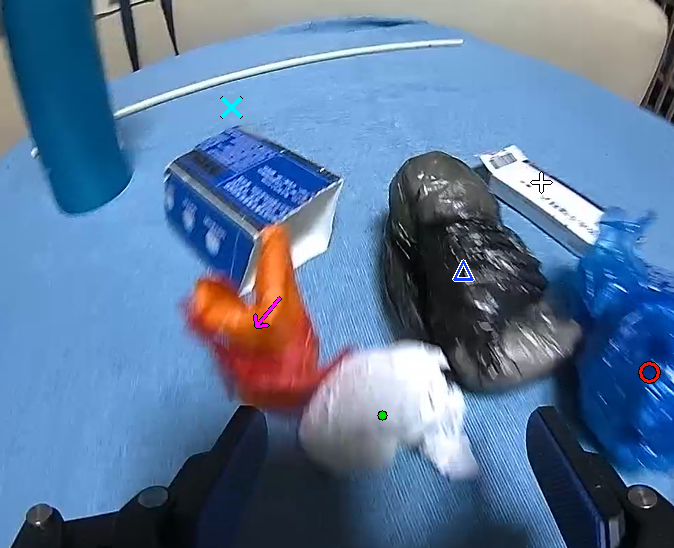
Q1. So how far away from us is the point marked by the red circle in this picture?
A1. 4.5 inches

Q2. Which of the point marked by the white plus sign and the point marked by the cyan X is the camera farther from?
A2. the point marked by the cyan X

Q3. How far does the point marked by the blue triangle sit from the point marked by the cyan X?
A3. 11.5 inches

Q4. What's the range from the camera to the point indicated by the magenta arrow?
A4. 4.7 inches

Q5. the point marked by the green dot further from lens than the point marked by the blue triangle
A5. nope

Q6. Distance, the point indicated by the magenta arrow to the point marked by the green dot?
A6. 1.9 inches

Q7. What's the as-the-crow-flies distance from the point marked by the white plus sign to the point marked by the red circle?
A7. 6.9 inches

